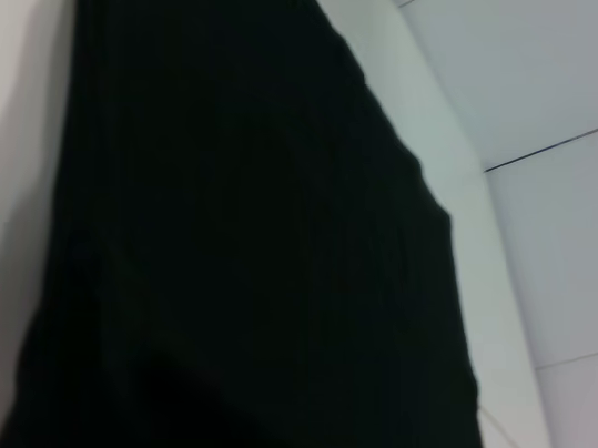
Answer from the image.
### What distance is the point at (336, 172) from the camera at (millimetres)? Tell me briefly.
Measured from the camera, the point at (336, 172) is 486 millimetres away.

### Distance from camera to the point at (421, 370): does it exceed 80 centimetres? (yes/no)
No

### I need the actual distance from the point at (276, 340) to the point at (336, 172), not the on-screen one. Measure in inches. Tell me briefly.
The distance separating the point at (276, 340) and the point at (336, 172) is roughly 7.3 inches.

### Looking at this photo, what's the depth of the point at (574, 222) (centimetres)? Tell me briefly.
The estimated depth of the point at (574, 222) from the camera is 104.5 centimetres.

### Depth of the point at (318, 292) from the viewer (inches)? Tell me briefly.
The distance between the lens and the point at (318, 292) is 15.5 inches.

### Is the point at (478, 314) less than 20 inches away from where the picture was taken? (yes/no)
No

